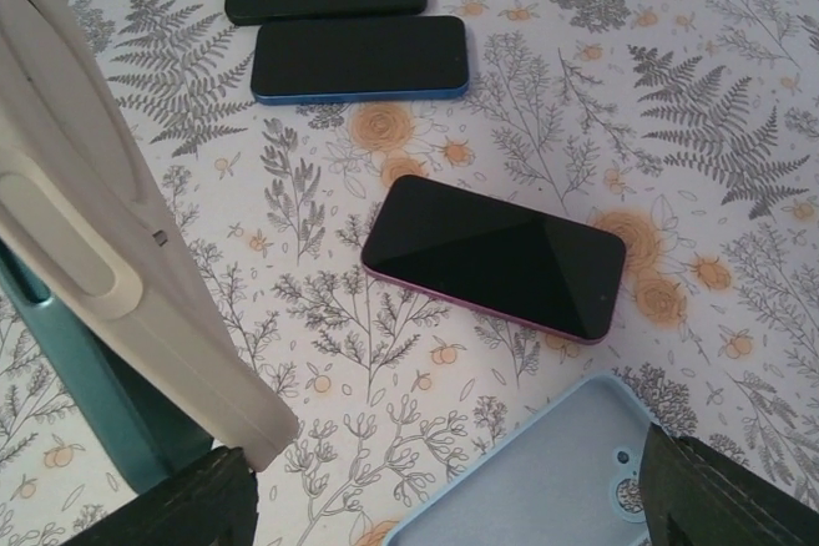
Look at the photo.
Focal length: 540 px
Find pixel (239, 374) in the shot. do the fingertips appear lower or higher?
lower

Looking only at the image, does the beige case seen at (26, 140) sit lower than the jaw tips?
no

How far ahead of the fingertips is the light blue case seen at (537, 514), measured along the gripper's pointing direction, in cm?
around 12.0 cm

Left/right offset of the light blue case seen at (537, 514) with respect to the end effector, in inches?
right 1.5 in

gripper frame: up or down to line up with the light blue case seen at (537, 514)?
down

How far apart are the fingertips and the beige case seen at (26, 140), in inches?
around 3.3 in

